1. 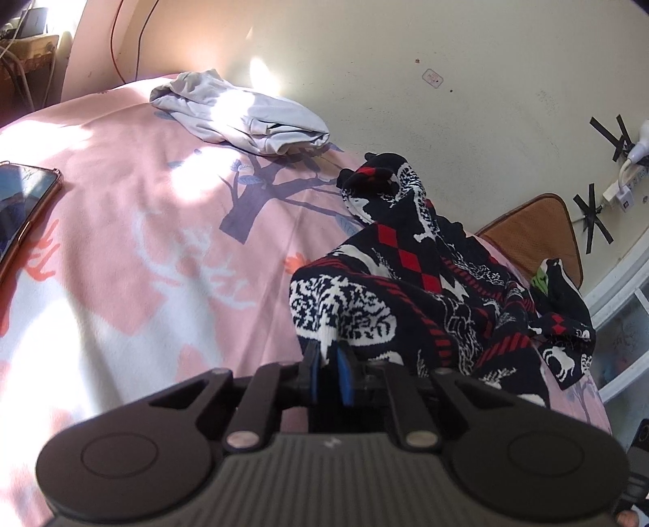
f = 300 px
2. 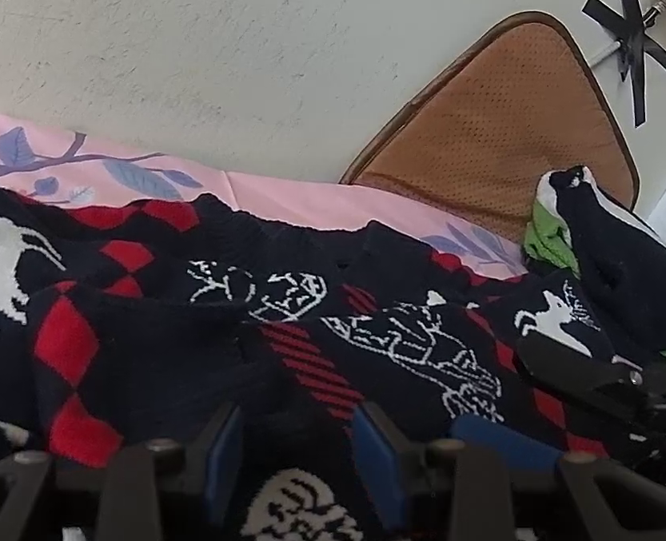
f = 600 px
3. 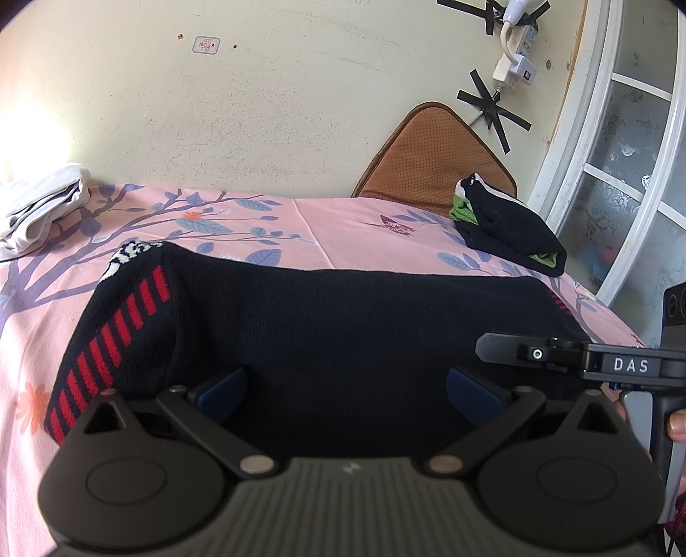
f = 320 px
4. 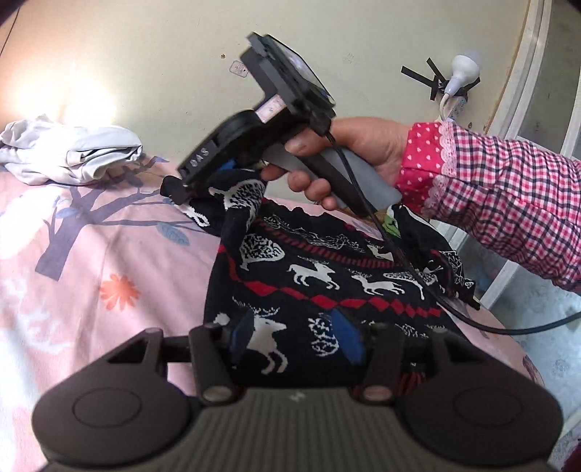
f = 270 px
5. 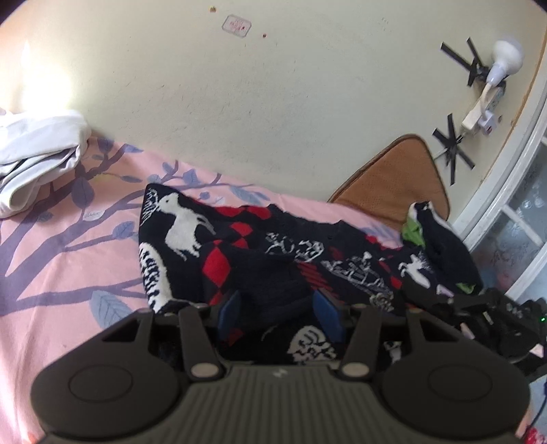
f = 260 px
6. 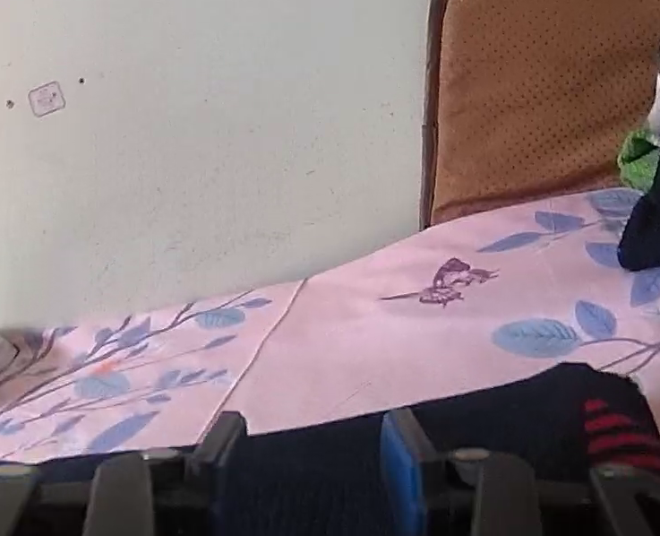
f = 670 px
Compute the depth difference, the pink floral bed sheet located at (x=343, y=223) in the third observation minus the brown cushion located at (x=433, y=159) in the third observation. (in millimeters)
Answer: -91
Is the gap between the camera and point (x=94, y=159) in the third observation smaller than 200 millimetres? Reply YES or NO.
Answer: NO
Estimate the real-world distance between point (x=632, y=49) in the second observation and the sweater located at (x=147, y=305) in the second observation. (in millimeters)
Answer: 538
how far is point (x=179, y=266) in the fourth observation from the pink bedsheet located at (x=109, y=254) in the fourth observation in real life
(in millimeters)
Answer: 62
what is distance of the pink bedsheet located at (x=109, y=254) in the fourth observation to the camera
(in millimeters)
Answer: 174
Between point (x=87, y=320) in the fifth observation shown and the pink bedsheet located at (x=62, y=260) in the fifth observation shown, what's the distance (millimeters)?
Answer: 55
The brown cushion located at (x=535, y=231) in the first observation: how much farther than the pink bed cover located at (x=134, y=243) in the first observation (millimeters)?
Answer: 393
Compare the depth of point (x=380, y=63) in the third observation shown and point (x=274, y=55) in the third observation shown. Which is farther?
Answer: point (x=380, y=63) in the third observation shown
